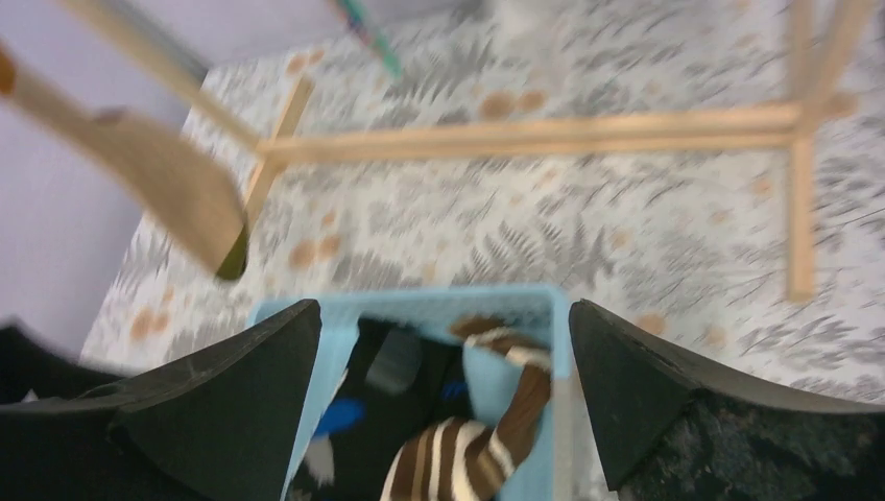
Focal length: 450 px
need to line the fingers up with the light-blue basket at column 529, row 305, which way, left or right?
Right, no doubt.
